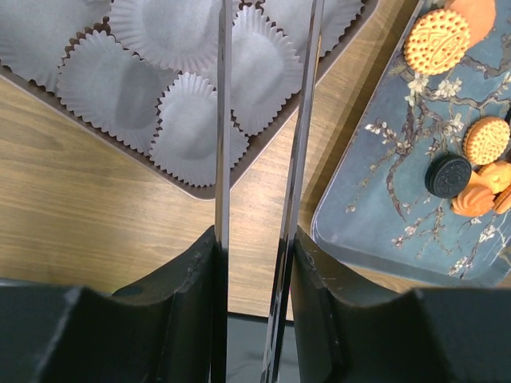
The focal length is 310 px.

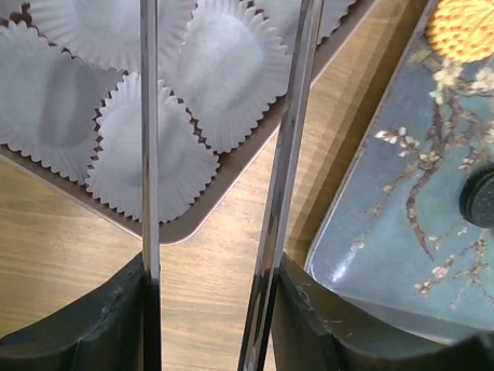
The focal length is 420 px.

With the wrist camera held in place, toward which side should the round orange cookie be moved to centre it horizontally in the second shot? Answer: left
